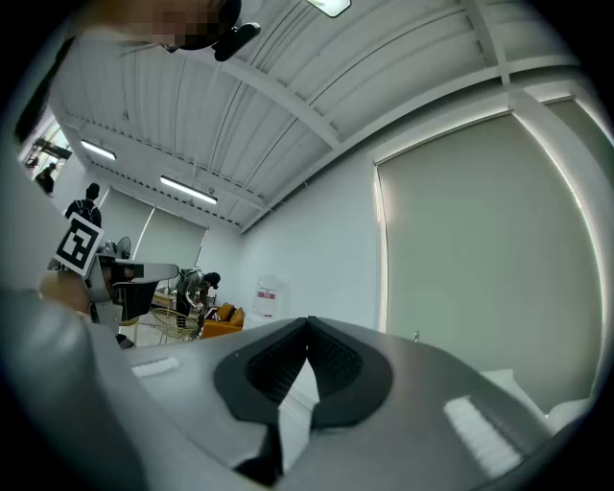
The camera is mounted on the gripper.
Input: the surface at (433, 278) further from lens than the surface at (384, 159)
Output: no
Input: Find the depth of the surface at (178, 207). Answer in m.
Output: 3.26 m
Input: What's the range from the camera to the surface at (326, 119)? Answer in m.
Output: 1.31 m
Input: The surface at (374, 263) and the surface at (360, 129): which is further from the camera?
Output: the surface at (360, 129)
